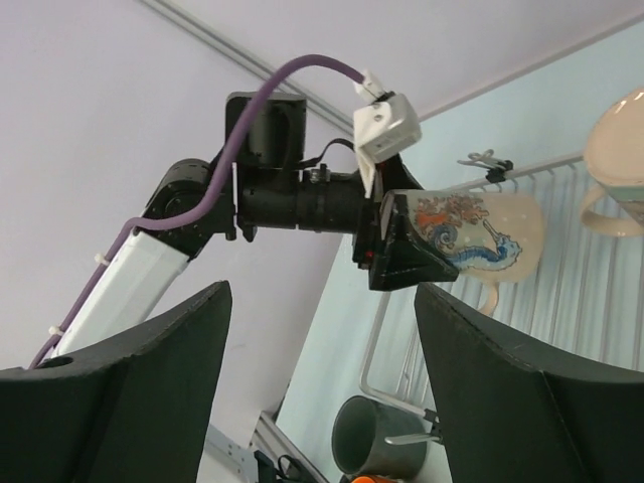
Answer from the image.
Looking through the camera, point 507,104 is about sixty-three centimetres away.
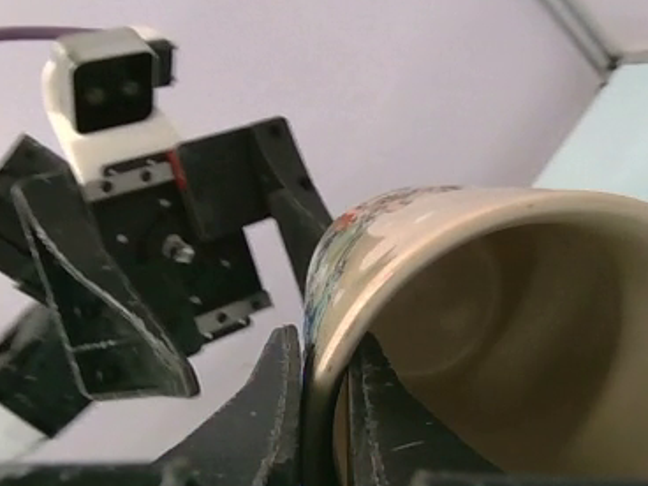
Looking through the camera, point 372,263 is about twelve centimetres away.
